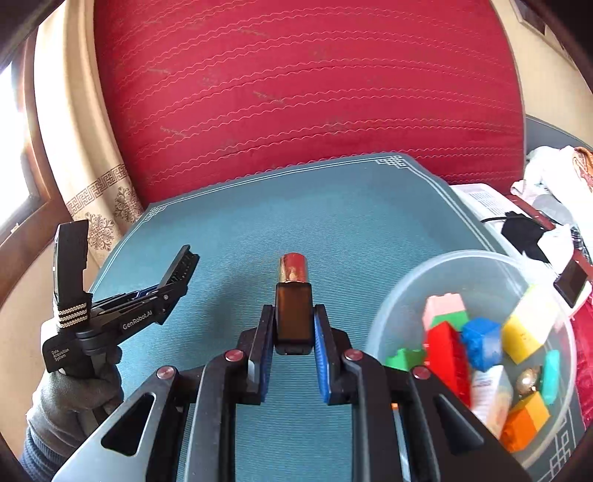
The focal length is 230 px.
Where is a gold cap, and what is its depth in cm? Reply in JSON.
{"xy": [293, 268], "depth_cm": 13.2}
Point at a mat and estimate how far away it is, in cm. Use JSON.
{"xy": [352, 222], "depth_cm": 32.8}
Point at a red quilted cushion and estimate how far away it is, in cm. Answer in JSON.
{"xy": [304, 85], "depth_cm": 50.5}
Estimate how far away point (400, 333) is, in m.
0.169
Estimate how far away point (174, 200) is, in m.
0.599
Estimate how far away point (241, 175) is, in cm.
64.6
